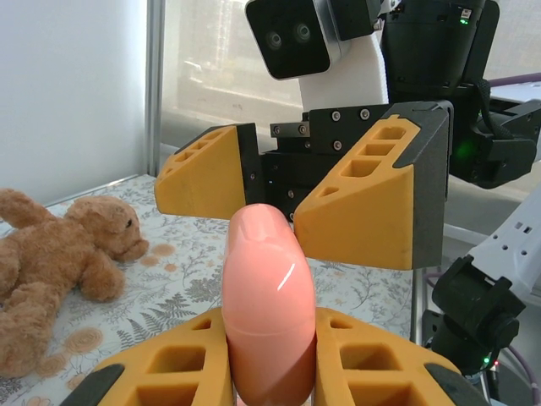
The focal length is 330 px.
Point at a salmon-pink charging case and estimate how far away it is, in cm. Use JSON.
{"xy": [267, 283], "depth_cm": 6.7}
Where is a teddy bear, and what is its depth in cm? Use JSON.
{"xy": [53, 254], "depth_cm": 42.9}
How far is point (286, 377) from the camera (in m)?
0.070
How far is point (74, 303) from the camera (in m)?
0.450
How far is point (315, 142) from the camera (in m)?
0.182
